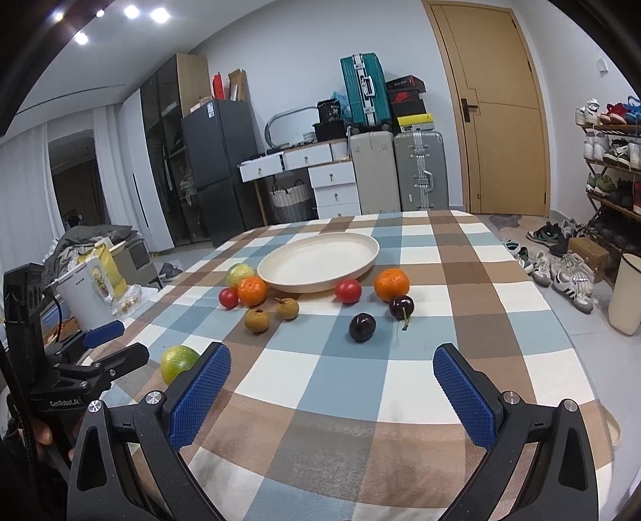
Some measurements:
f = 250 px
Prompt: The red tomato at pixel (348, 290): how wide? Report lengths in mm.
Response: Close to 32 mm.

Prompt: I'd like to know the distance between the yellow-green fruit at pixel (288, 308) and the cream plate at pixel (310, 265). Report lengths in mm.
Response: They're about 146 mm apart.

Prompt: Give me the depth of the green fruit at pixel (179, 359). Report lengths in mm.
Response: I'd estimate 185 mm.

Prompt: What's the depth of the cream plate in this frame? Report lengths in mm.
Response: Estimated at 415 mm.

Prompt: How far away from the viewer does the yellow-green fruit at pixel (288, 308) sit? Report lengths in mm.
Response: Around 281 mm.

